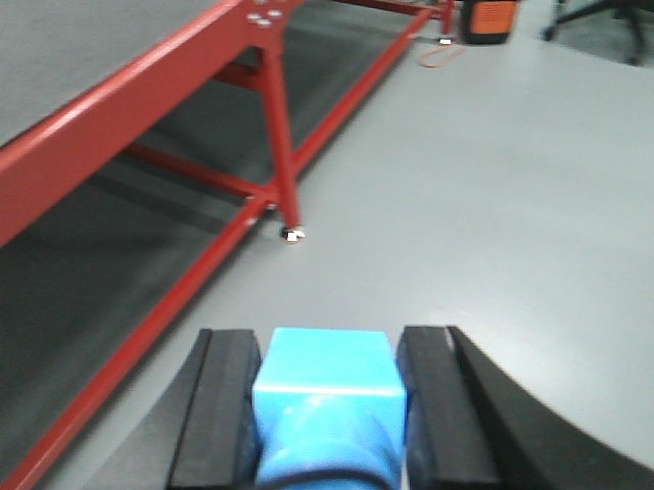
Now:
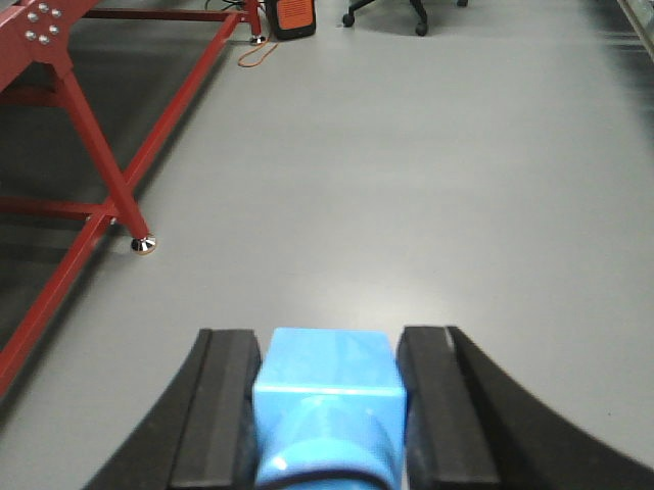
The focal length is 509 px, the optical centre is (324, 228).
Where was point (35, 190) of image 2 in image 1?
[204, 155]
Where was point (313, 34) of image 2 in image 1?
[504, 42]
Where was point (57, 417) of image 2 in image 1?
hidden
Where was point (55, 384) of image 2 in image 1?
[188, 354]
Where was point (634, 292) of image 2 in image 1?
out of view
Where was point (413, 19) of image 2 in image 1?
[624, 44]
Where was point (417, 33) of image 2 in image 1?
[626, 60]
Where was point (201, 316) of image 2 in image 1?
[336, 326]
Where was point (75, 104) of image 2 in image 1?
[271, 89]
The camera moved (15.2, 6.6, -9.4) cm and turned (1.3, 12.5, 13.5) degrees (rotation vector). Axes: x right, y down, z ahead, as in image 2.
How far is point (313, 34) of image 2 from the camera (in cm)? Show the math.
Match in image 1: (504, 42)
Lens distortion: small
Corrected for the turn = (504, 42) rotated by (-1.3, -12.5, -13.5) degrees = (343, 40)
Disparity in x = 343 - 313 = 30 px
Pixels from centre = 343 - 324 = 19 px
Depth = (focal length * move right - pixels from centre * move ahead) / disparity = (509 * 15.2 - 19 * (-9.4)) / 30 = (7736.8 - (-178.6)) / 30 = 7915.4 / 30 = 263.8 cm
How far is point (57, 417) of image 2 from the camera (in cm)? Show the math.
Match in image 1: hidden, so can't triangulate
Estimated depth ≈ 130.2 cm
